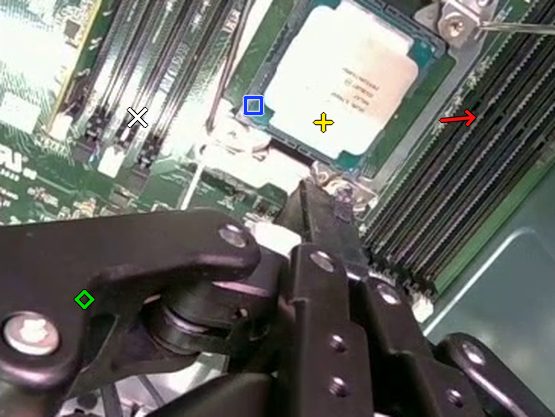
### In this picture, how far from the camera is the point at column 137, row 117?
22 cm

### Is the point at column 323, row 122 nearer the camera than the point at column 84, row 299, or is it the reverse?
the point at column 84, row 299

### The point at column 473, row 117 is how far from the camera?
22 cm

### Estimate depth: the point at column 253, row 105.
22 cm

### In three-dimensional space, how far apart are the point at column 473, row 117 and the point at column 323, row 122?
6 cm

